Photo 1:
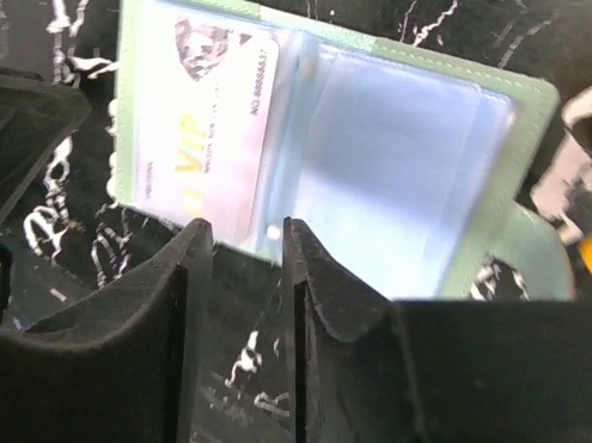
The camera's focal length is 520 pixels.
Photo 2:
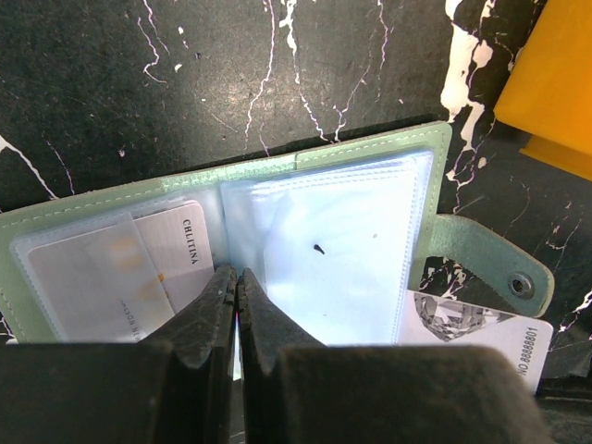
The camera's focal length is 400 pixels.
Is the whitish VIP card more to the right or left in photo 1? left
